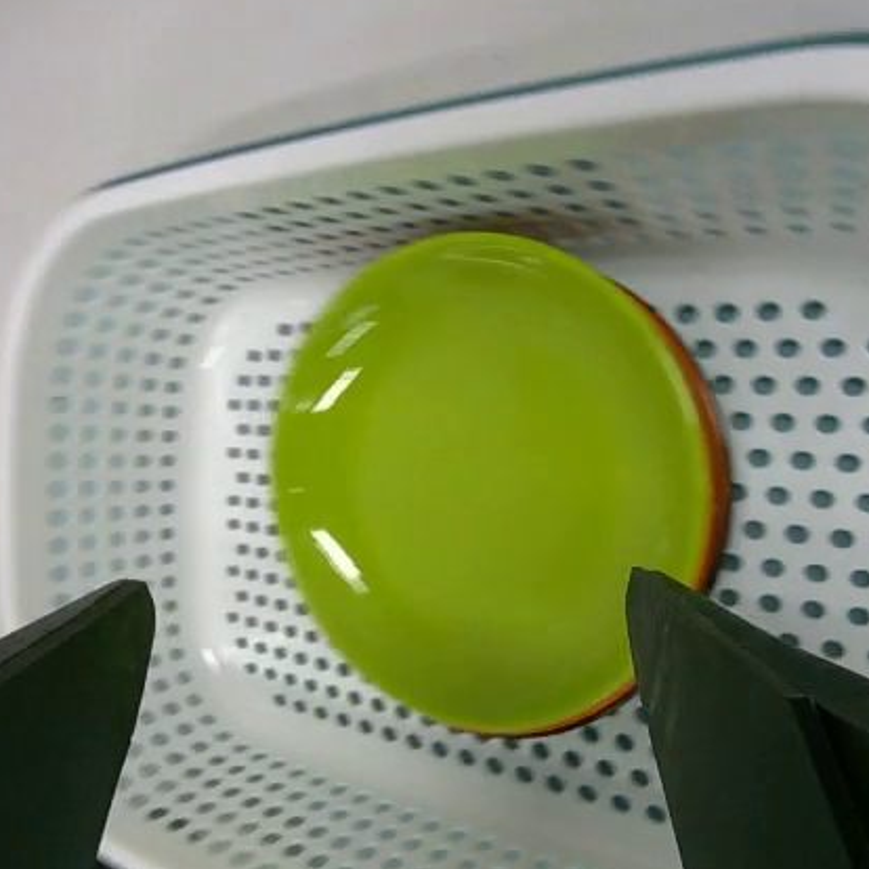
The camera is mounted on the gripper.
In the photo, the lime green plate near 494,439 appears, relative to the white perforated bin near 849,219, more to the left.
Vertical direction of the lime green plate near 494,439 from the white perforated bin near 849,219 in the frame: down
